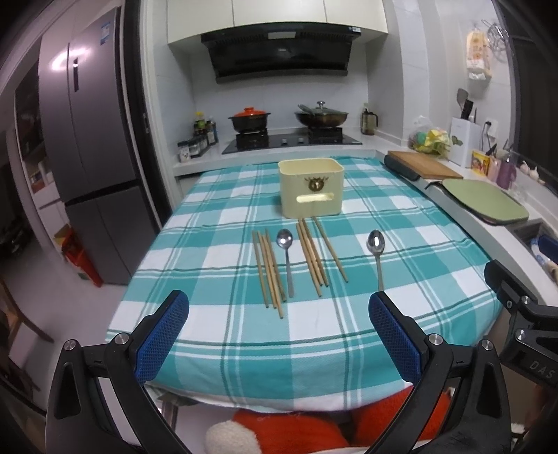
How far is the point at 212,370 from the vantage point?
251mm

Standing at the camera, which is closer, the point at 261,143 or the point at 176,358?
the point at 176,358

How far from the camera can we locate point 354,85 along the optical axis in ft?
3.98

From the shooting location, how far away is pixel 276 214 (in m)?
0.59

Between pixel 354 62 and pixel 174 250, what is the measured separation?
1.61 m

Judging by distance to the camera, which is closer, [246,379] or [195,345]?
[246,379]

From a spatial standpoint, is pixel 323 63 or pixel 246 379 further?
pixel 323 63

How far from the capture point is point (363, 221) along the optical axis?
1.721ft

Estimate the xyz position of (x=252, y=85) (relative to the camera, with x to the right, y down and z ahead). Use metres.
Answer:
(-0.170, -0.992, 1.219)

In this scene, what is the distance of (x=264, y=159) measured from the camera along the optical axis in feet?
3.17

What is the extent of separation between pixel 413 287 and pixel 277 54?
4.461 feet

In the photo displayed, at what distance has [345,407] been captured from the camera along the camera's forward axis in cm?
22.4

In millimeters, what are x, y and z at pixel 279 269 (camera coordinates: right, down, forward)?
(4, 73, 412)

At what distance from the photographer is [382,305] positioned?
0.09 meters

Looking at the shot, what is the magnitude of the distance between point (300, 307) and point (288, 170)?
1.320 feet

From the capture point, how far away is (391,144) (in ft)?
3.45

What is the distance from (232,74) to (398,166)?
3.668 feet

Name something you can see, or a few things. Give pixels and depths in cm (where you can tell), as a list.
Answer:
- small metal spoon (286, 258): 43.4 cm
- fridge (87, 139)
- cream utensil box (311, 186): 50.9 cm
- larger metal spoon (378, 256): 40.7 cm
- teal checked tablecloth (223, 349): 27.3 cm
